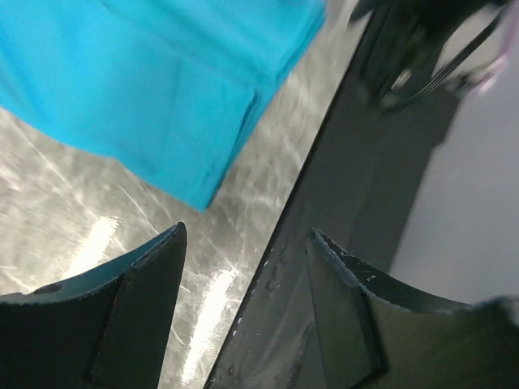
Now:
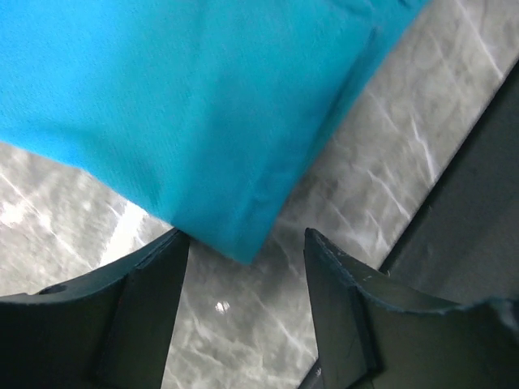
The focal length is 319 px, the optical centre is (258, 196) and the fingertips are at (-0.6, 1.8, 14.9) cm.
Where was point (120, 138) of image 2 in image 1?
[132, 145]
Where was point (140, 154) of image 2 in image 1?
[143, 152]
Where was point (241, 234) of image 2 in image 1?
[200, 195]
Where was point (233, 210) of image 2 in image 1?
[195, 181]
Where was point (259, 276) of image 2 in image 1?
[210, 227]
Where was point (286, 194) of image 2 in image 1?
[223, 173]
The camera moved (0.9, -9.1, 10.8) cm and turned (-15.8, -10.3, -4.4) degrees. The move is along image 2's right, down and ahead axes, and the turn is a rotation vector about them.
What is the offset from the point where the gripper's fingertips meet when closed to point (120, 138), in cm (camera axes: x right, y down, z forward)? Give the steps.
Same point in image 1: (132, 145)
Lens distortion: small
Without the rotation = (132, 145) rotated by (15.8, 10.3, 4.4) degrees = (195, 45)
Shift in y = 45 − 138 = -93 px
Pixels from centre = 45 − 196 = -151 px
Depth = (focal length × move down − pixels from centre × move ahead) ÷ shift = (319 × (-9.1) − (-151) × 10.8) ÷ (-93) = (-2902.9 − (-1630.8)) ÷ (-93) = -1272.1 ÷ (-93) = 13.7 cm
Right of the camera = (x − centre x) × depth ÷ focal length = (120 − 258) × 13.7 ÷ 319 = -5.9 cm
Down from the camera = (y − centre y) × depth ÷ focal length = (138 − 196) × 13.7 ÷ 319 = -2.5 cm
Offset = (right, down, depth) − fingertips = (-5.9, -2.5, 13.7) − (-0.6, 1.8, 14.9) = (-5.3, -4.3, -1.2) cm
Between the fingers? no
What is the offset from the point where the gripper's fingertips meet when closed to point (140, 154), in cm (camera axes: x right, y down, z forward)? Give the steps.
Same point in image 1: (143, 152)
Lens distortion: small
Without the rotation = (143, 152) rotated by (15.8, 10.3, 4.4) degrees = (205, 54)
Shift in y = 54 − 154 = -100 px
Pixels from centre = 54 − 196 = -142 px
Depth = (focal length × move down − pixels from centre × move ahead) ÷ shift = (319 × (-9.1) − (-142) × 10.8) ÷ (-100) = (-2902.9 − (-1533.6)) ÷ (-100) = -1369.3 ÷ (-100) = 13.7 cm
Right of the camera = (x − centre x) × depth ÷ focal length = (140 − 258) × 13.7 ÷ 319 = -5.1 cm
Down from the camera = (y − centre y) × depth ÷ focal length = (154 − 196) × 13.7 ÷ 319 = -1.8 cm
Offset = (right, down, depth) − fingertips = (-5.1, -1.8, 13.7) − (-0.6, 1.8, 14.9) = (-4.5, -3.6, -1.2) cm
Between the fingers? no
